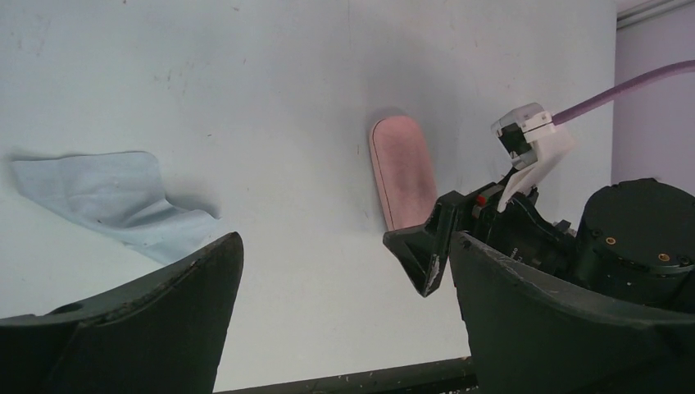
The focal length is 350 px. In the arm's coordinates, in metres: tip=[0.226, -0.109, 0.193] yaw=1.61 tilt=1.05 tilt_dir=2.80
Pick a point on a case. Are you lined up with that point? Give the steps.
Case: pixel (404, 172)
Going straight down, the gripper lands at: (231, 228)
Offset right in the image ≈ 0.194 m
Offset up in the image ≈ 0.061 m
Image right, in the arm's axes = (cos(yaw), sin(yaw)) = (cos(1.61), sin(1.61)) = (-0.039, 0.999)
Image up, in the arm's axes = (-sin(yaw), cos(yaw)) = (-0.999, -0.039)
Move = offset right × image right + offset up × image up = 0.194 × (-0.039, 0.999) + 0.061 × (-0.999, -0.039) = (-0.069, 0.191) m
Target = tip + move = (0.226, -0.109) + (-0.069, 0.191) = (0.157, 0.082) m
Length of the move = √((-0.069)² + 0.191²) = 0.203 m
Lined up (within 0.02 m)? 0.203 ≥ 0.02, so no
